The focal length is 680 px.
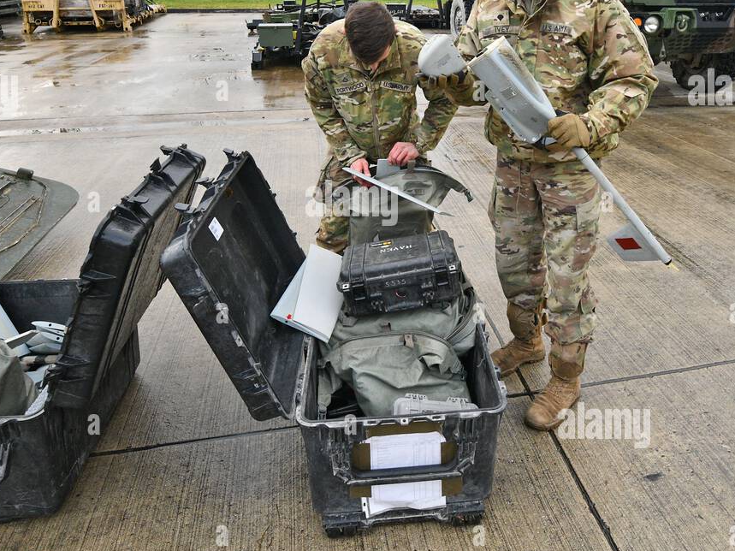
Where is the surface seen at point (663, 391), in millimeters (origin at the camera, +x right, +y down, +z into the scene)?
(1182, 460, 2783)

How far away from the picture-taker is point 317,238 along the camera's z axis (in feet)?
10.5

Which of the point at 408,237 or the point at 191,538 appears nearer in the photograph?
the point at 191,538

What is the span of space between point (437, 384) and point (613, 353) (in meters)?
1.18

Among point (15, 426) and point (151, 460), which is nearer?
point (15, 426)

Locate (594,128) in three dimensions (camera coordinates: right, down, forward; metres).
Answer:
(0.72, -0.47, 2.16)

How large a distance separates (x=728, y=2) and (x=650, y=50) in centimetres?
84

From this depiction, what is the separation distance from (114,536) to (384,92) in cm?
193

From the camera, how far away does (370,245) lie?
2.47 metres

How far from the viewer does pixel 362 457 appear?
1993mm

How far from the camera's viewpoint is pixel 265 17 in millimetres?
11082

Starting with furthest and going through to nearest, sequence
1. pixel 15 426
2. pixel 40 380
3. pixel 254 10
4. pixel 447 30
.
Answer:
pixel 254 10 → pixel 447 30 → pixel 40 380 → pixel 15 426

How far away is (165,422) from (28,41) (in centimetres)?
1436

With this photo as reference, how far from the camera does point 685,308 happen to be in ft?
11.1

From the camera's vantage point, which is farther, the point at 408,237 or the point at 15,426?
the point at 408,237

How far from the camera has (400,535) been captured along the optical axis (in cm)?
212

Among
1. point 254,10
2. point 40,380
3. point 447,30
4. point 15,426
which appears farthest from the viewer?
point 254,10

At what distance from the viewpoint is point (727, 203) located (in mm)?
4725

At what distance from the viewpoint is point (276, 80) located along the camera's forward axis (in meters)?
9.32

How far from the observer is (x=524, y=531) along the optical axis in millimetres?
2126

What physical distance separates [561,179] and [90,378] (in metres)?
1.67

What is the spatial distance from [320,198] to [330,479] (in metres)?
1.59

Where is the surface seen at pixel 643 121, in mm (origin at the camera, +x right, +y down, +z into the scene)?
(2837, -1591, 7012)
